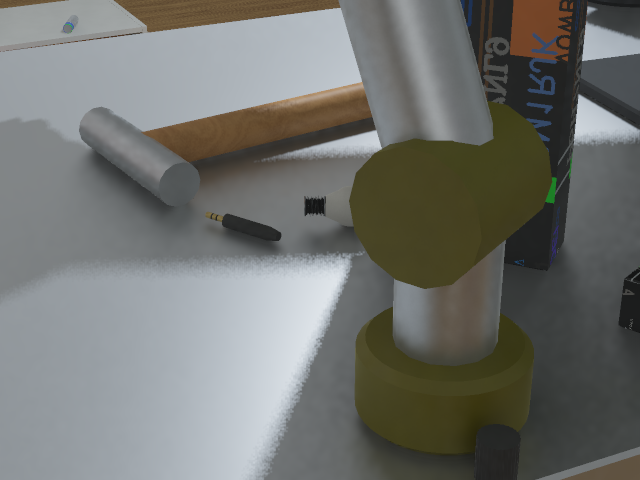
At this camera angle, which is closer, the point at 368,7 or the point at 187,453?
the point at 368,7

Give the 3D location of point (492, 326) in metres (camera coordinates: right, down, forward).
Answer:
(0.068, 0.034, 0.472)

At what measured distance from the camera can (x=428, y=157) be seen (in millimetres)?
423

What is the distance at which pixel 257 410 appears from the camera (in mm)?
503

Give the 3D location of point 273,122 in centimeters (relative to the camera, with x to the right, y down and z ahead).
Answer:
(-3.0, -7.5, 75.7)

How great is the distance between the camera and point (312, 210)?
0.656 m

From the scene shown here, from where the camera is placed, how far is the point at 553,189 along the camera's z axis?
23.37 inches

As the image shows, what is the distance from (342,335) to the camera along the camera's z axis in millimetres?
558

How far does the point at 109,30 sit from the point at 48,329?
183.8 centimetres

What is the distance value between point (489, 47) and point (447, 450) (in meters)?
0.208

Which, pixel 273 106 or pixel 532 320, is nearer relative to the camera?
pixel 532 320

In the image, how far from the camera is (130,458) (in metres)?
0.474

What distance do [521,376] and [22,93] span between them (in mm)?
513

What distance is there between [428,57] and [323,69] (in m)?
0.487

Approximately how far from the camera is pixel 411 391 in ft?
1.513

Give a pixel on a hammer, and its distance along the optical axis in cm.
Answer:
(212, 137), 73.5 cm

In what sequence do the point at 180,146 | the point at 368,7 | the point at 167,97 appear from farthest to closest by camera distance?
the point at 167,97 > the point at 180,146 > the point at 368,7

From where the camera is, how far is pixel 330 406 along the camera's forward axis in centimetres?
50.6
